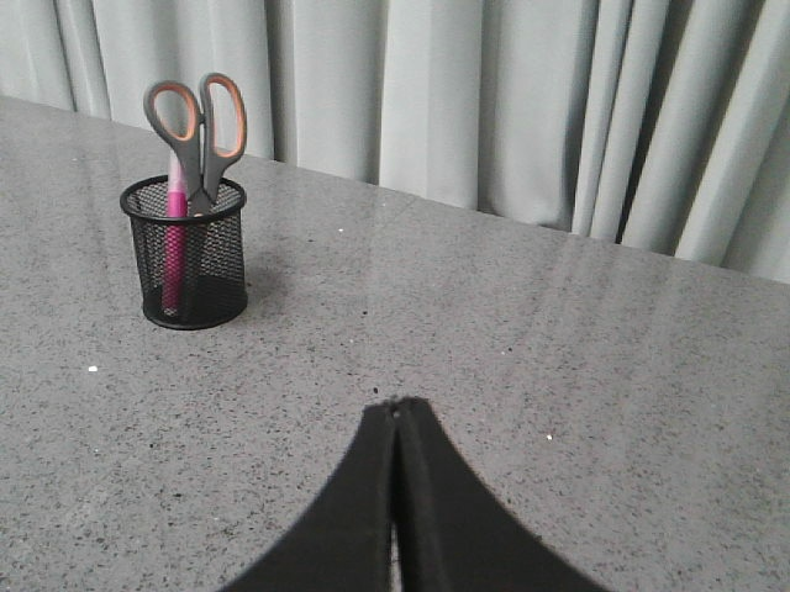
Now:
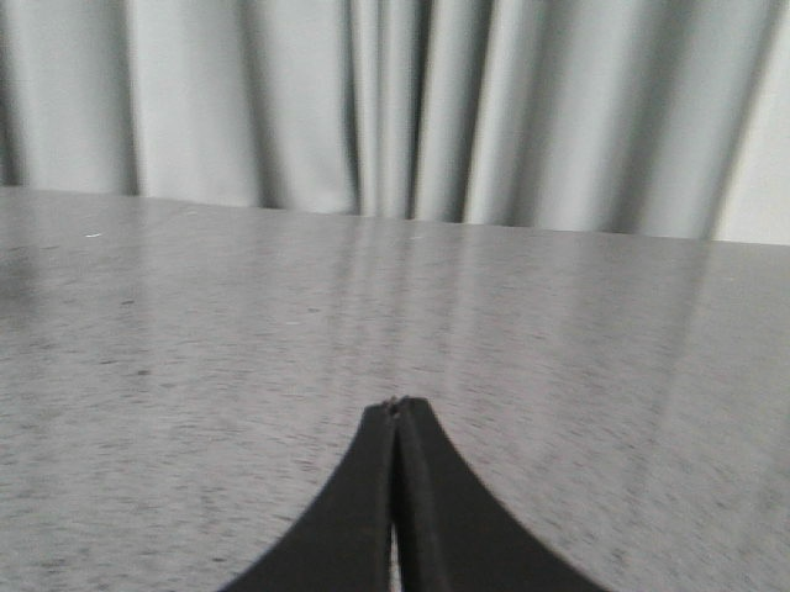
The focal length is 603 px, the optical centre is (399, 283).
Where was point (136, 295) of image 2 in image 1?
[368, 306]
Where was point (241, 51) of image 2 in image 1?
[483, 66]
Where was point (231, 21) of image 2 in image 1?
[479, 39]
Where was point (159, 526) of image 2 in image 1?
hidden
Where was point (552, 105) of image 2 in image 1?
out of view
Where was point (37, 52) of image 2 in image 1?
[313, 56]
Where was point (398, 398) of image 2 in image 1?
[566, 472]
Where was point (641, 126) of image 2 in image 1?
out of view
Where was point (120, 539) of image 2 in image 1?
hidden
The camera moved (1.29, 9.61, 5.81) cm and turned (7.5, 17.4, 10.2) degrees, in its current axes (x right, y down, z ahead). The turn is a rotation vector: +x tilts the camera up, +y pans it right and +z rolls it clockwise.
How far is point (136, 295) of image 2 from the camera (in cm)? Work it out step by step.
In image 1: (368, 306)
Lens distortion: small
Corrected for the turn = (368, 306) rotated by (-7.5, -17.4, -10.2) degrees = (187, 413)
Shift in y = 413 - 295 = 118 px
Pixels from centre = 413 - 283 = 130 px
Depth = (focal length * move down - pixels from centre * move ahead) / shift = (603 * 9.61 - 130 * 5.81) / 118 = (5794.83 - 755.3) / 118 = 5039.53 / 118 = 42.7 cm
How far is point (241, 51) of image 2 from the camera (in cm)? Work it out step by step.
In image 1: (483, 66)
Lens distortion: small
Corrected for the turn = (483, 66) rotated by (-7.5, -17.4, -10.2) degrees = (267, 155)
Shift in y = 155 - 51 = 104 px
Pixels from centre = 155 - 283 = -128 px
Depth = (focal length * move down - pixels from centre * move ahead) / shift = (603 * 9.61 - (-128) * 5.81) / 104 = (5794.83 - (-743.68)) / 104 = 6538.51 / 104 = 62.9 cm
